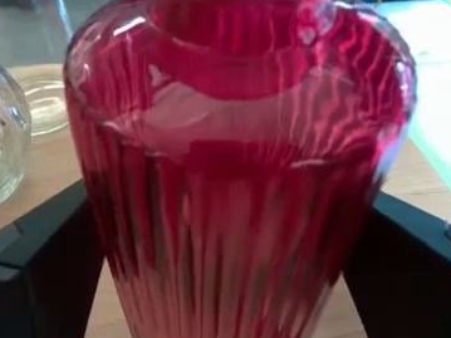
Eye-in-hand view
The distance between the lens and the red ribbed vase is 2.3 inches.
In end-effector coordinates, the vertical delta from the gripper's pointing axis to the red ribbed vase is 1.3 inches up.
